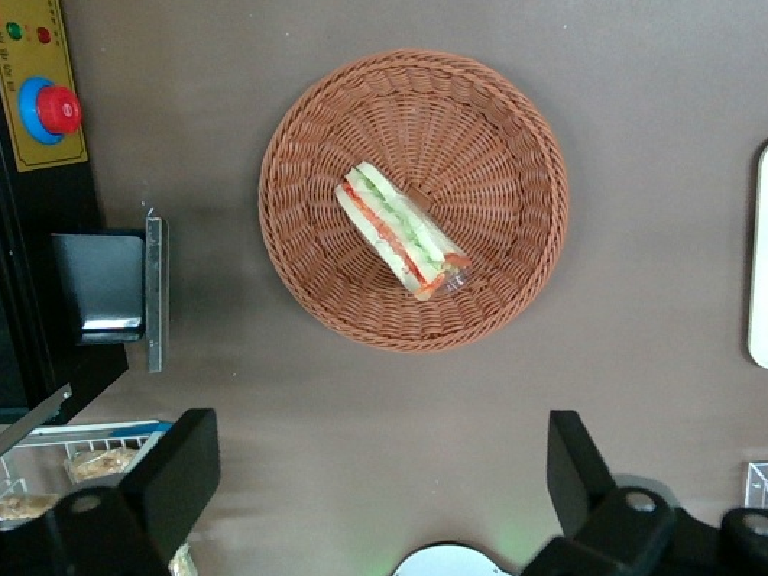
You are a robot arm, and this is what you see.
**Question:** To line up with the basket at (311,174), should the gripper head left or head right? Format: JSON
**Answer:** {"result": "left"}

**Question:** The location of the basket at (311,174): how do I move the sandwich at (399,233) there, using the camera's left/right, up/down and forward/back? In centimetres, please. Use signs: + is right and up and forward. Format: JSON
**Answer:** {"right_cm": -9.2, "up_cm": 6.0, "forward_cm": 6.7}

